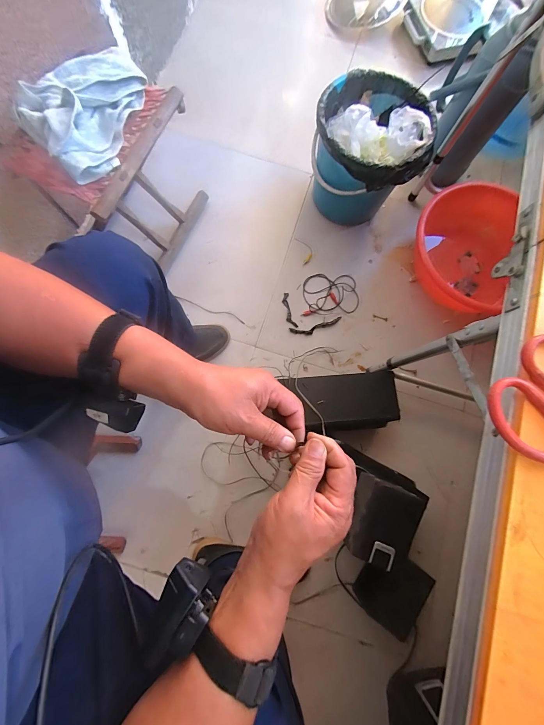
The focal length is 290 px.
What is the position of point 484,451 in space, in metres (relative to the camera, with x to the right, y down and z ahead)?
(0.213, 0.089, 0.293)

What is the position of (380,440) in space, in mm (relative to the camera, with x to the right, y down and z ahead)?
(308, 220, 826)

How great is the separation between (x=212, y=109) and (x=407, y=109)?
96.4 cm

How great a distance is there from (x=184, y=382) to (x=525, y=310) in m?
0.34

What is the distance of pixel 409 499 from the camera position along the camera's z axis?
0.56 meters

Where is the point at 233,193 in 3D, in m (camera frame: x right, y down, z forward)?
(-0.118, -0.517, 0.892)

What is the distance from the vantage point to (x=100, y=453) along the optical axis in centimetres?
70.5

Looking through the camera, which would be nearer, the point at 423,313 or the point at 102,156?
the point at 102,156

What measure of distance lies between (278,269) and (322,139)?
31.9 centimetres

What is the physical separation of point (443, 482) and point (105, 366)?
2.747ft

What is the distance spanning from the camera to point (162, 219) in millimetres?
879

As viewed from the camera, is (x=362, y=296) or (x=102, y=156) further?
(x=362, y=296)

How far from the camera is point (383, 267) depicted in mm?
866

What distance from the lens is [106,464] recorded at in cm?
70.4

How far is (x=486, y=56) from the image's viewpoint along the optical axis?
2.091 ft

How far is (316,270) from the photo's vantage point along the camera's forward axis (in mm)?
852

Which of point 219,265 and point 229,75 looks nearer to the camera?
point 219,265

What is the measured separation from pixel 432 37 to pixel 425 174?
497 mm

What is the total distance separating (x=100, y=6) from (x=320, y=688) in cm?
164.5

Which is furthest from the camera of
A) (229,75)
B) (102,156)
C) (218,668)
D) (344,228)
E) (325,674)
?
(229,75)

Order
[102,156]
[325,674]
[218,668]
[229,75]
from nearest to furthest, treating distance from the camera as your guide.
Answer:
1. [218,668]
2. [102,156]
3. [325,674]
4. [229,75]

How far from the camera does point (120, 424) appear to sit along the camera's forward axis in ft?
0.98

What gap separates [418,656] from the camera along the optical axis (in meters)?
0.69
